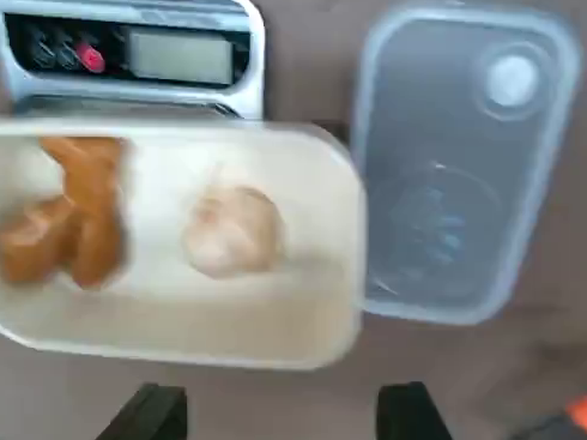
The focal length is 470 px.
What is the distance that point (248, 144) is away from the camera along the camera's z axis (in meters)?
0.237

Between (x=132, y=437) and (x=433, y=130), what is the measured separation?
223mm

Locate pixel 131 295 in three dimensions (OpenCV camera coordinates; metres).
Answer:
(-0.096, 0.045, 0.276)

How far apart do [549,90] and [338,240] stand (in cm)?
14.2

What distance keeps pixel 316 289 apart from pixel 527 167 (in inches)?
5.59

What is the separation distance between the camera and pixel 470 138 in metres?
0.263

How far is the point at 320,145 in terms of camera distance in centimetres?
18.5

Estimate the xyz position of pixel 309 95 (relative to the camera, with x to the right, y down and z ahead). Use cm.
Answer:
(0.9, -7.1, 26.8)

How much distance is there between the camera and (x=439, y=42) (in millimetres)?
247

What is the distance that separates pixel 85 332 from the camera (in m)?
0.246

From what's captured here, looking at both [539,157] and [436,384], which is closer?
[539,157]

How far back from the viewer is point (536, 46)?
0.240 meters

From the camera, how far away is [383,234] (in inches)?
11.59

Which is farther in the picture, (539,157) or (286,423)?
(286,423)

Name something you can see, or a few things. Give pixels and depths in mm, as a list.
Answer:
- scale (126, 52): 258 mm
- cream tub (156, 243): 270 mm

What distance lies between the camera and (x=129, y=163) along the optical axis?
0.253m

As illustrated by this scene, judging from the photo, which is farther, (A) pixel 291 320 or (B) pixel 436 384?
(B) pixel 436 384

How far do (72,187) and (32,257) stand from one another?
0.140 ft
